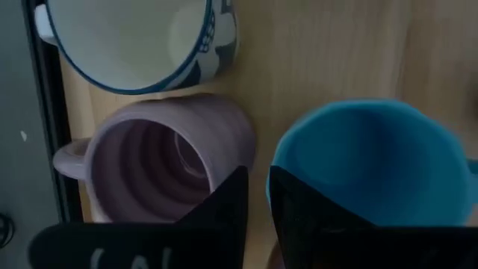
If you read the photo like a line of Hebrew text, does the lavender mug at pixel x=161, y=153 come before or after the middle? Answer: after
With x counting up from the image's left edge, would assigning the blue mug at pixel x=377, y=157's x to the lavender mug at pixel x=161, y=153 by mistake give an x that is too large or too small? Answer: too large
